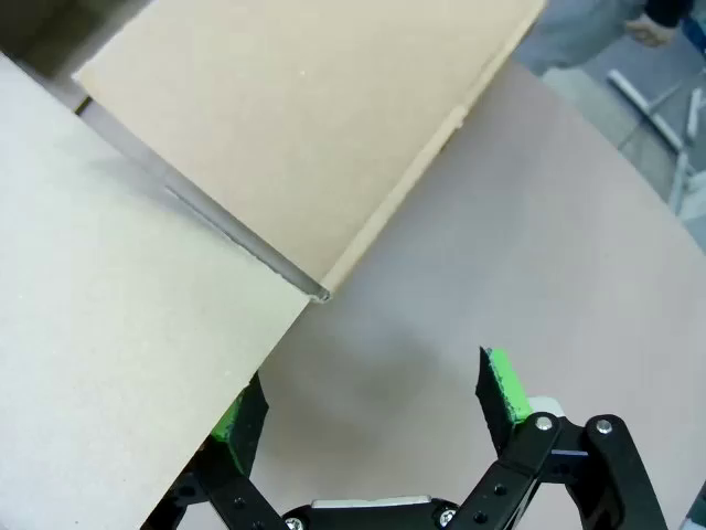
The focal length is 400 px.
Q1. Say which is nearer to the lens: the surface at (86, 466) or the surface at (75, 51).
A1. The surface at (86, 466).

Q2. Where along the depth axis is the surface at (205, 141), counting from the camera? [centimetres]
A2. 14.1 centimeters.

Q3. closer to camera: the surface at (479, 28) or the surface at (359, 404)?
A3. The surface at (479, 28).

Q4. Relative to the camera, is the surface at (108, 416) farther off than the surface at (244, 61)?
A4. No.

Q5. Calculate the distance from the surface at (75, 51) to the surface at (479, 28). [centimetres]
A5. 30.5 centimeters.

